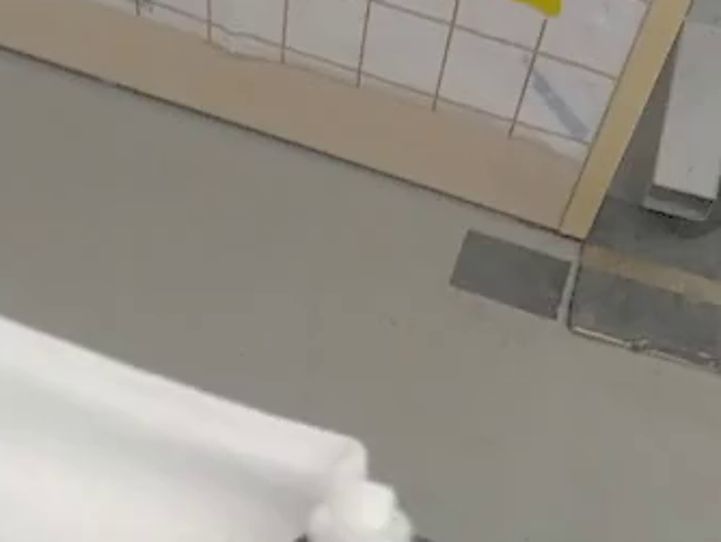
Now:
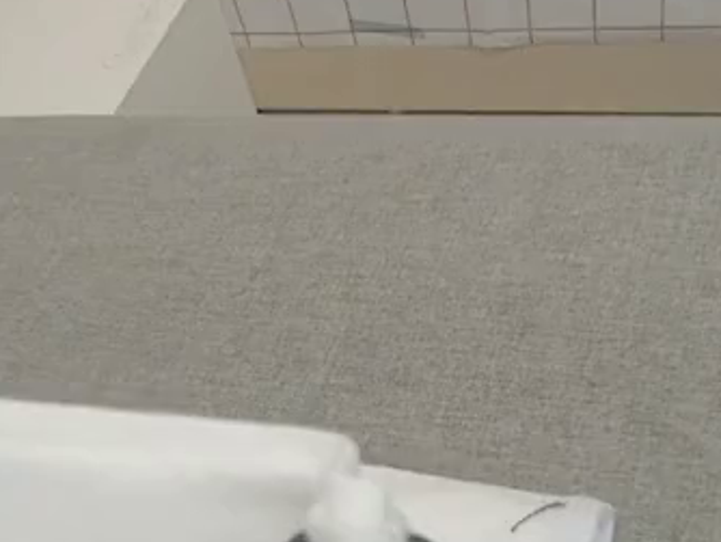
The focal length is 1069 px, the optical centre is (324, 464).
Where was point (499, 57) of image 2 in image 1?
[241, 65]
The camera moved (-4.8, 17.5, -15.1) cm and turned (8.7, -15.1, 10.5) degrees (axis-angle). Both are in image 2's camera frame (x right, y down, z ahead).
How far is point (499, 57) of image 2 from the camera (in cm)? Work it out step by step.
Same point in image 1: (241, 65)
Lens distortion: small
Without the rotation = (241, 65) rotated by (-8.7, 15.1, -10.5) degrees = (467, 235)
Disparity in y = 235 - 57 = 178 px
Pixels from centre = 235 - 464 = -229 px
Depth = (focal length * move down - pixels from centre * move ahead) / disparity = (1069 * 17.5 - (-229) * (-15.1)) / 178 = (18707.5 - 3457.9) / 178 = 15249.6 / 178 = 85.7 cm
